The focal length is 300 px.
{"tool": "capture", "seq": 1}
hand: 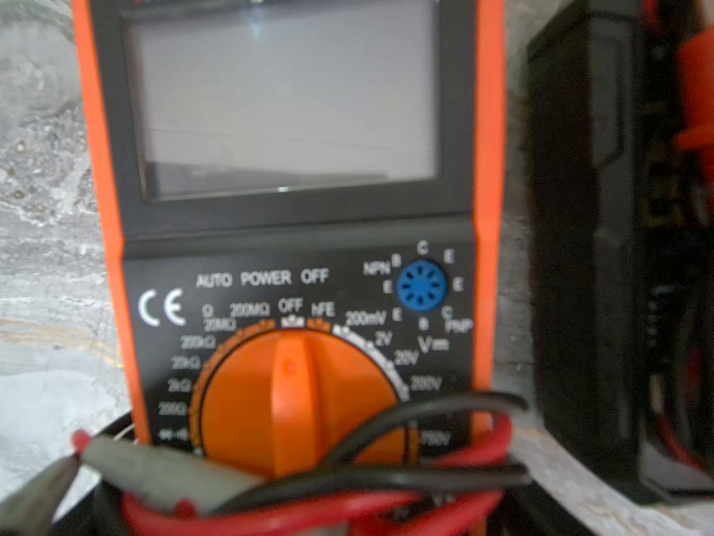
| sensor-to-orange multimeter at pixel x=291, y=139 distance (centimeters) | 6 |
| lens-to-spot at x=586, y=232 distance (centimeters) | 8 |
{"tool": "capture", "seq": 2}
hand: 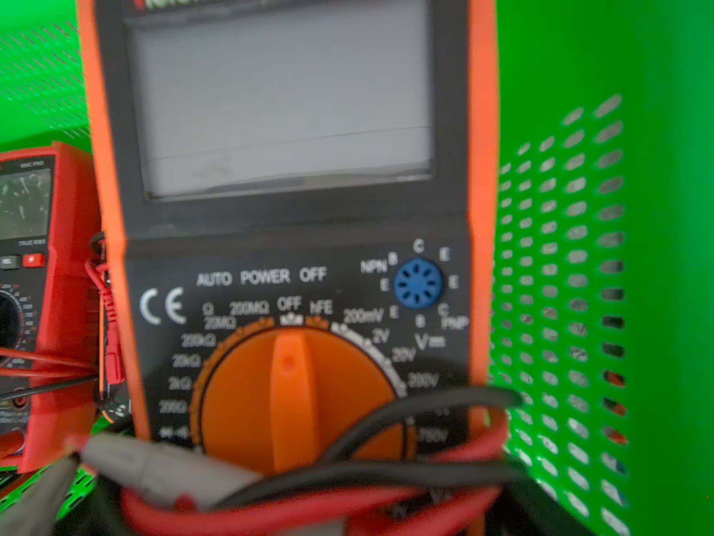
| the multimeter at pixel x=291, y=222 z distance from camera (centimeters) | 6 |
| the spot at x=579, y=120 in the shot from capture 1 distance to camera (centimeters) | 8 |
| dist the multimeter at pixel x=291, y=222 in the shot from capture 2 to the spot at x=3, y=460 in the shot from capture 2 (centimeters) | 20 |
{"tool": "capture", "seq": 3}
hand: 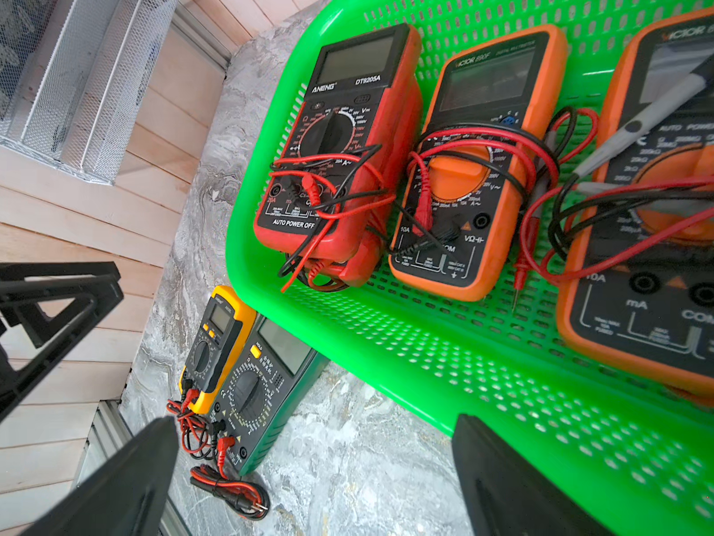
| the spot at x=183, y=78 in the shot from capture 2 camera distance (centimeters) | 6 |
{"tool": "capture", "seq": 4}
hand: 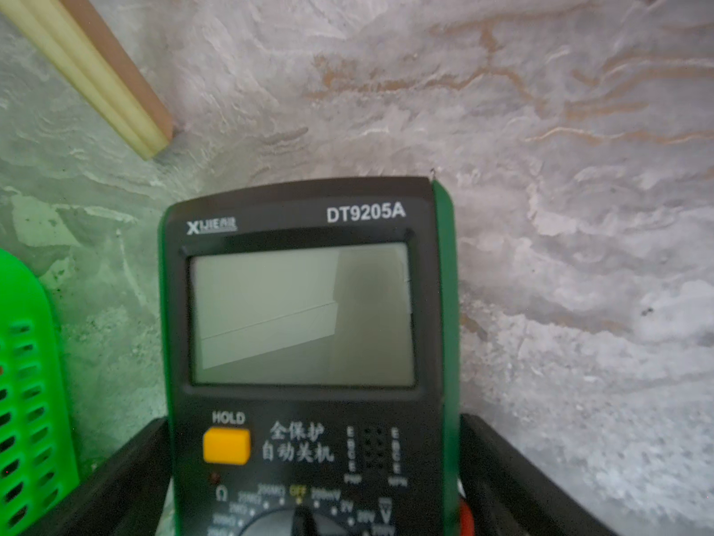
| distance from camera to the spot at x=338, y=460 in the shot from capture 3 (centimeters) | 27 |
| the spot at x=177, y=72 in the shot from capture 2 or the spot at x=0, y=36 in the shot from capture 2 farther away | spot at x=0, y=36 in the shot from capture 2 |
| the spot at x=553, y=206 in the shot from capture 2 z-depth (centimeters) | 13 |
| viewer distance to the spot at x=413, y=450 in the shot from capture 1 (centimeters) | 6 |
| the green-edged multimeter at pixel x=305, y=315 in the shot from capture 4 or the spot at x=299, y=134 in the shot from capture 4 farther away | spot at x=299, y=134 in the shot from capture 4 |
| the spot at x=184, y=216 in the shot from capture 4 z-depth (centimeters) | 8 |
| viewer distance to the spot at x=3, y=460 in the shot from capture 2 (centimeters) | 13 |
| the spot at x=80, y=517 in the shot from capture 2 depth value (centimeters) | 5 |
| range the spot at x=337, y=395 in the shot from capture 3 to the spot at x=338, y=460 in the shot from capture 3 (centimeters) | 5 |
